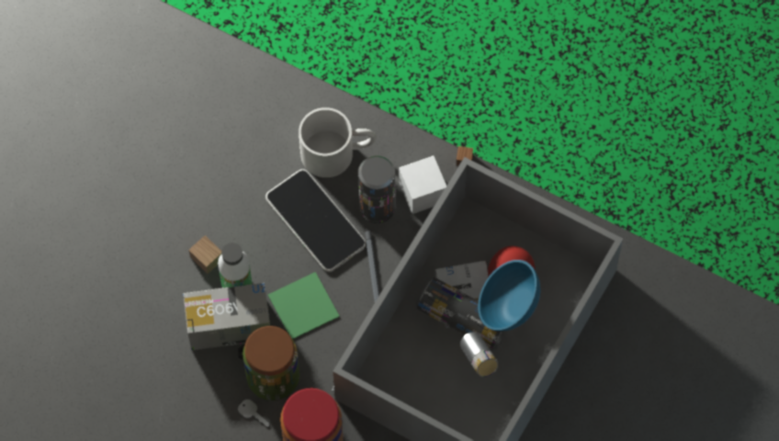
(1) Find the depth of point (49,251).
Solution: It's roughly 3.81 meters from the lens.
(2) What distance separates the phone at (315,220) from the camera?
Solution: It's 3.82 meters away.
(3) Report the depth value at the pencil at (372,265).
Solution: Its depth is about 3.79 meters.
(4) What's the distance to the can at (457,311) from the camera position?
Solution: I'd estimate 3.69 meters.
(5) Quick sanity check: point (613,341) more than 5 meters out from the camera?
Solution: no
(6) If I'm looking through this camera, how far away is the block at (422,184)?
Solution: Approximately 3.79 meters.
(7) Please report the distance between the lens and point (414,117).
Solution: Roughly 4.86 meters from the viewpoint.
